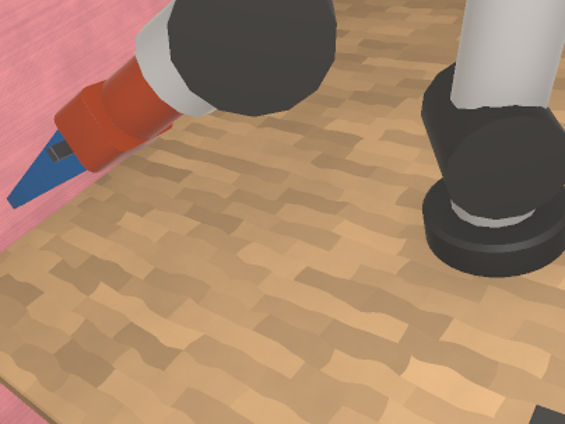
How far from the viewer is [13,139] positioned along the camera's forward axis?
2.262ft

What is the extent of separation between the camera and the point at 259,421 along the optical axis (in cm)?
46.9

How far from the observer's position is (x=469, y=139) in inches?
17.59

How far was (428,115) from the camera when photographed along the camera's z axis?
516mm

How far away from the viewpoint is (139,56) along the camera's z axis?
387mm

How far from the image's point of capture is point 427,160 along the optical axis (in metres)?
0.663

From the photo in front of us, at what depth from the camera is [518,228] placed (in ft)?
1.668

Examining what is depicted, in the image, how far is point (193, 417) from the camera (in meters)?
0.485

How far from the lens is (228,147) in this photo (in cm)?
77.3
